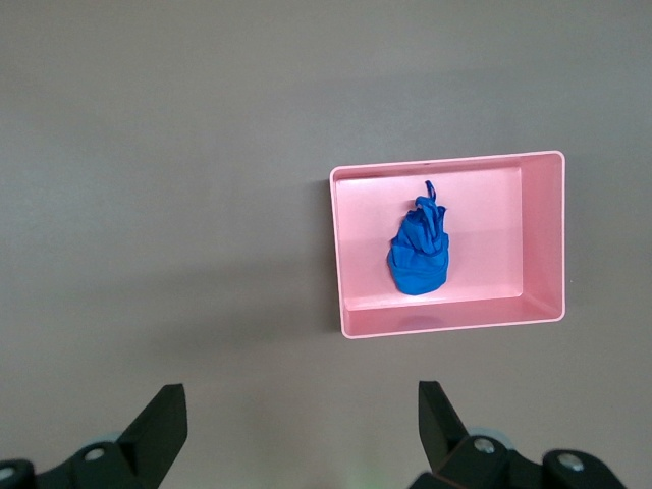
In the real scene, the blue wad at 418,259 and the pink bin at 503,201 are separated by 17.0 cm, point to point.
End to end, the blue wad spans about 15.5 cm.
The width of the blue wad is 8.4 cm.
The depth of the pink bin is 63.2 cm.
